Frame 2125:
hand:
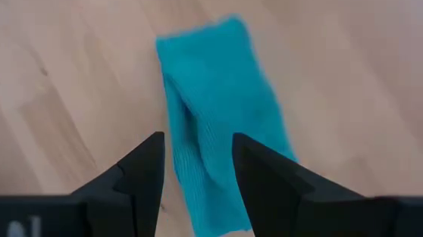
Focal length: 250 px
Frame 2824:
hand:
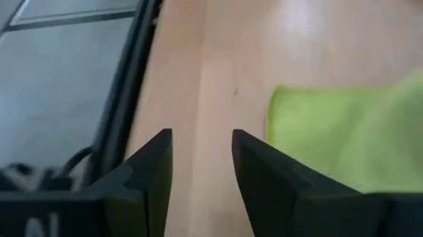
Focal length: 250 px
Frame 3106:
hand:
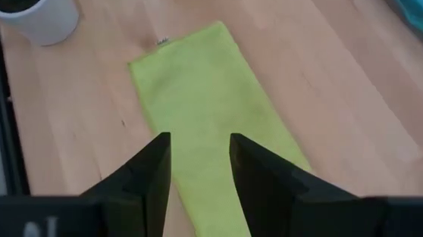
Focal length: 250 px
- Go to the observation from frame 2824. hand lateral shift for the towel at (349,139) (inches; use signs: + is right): 3.6
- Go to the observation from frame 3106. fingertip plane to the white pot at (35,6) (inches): 9.5
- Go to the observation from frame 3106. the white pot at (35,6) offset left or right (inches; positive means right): -7.8
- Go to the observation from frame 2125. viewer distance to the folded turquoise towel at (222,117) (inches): 6.7
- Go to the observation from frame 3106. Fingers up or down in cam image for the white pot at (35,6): up
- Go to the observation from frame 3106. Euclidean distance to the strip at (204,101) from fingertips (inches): 9.0
